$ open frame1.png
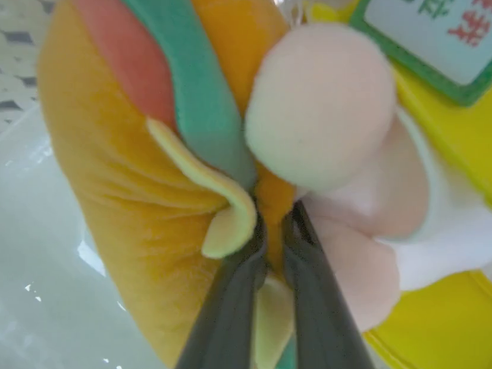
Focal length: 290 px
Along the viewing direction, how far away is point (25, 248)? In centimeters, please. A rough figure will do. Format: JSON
{"value_cm": 14}
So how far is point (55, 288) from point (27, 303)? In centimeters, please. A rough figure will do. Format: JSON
{"value_cm": 2}
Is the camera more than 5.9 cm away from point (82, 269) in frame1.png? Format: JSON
{"value": true}
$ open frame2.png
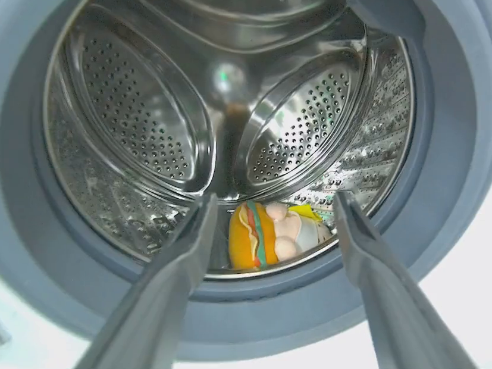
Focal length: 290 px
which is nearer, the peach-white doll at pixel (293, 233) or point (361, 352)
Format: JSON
{"value": "point (361, 352)"}
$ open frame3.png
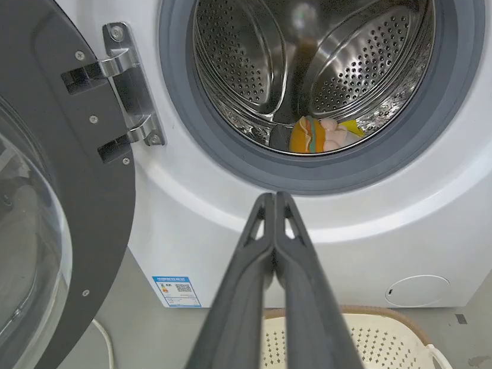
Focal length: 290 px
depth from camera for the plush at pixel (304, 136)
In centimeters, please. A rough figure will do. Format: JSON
{"value_cm": 55}
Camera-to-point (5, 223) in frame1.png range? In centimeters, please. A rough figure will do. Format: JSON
{"value_cm": 14}
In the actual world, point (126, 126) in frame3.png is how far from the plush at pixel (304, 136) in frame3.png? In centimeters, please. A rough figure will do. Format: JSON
{"value_cm": 33}
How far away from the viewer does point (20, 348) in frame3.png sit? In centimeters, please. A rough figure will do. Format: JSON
{"value_cm": 25}
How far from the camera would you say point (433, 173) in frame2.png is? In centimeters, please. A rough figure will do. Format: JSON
{"value_cm": 22}
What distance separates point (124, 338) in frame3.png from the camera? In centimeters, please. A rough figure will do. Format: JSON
{"value_cm": 62}
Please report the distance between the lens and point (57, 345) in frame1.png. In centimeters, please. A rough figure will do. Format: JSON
{"value_cm": 16}
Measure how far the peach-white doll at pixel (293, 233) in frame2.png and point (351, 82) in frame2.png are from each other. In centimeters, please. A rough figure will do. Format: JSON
{"value_cm": 32}
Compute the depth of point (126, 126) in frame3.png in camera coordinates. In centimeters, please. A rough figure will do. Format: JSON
{"value_cm": 33}
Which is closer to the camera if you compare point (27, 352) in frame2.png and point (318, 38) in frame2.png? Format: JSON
{"value": "point (27, 352) in frame2.png"}
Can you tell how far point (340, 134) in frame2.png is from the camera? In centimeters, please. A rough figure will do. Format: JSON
{"value_cm": 57}
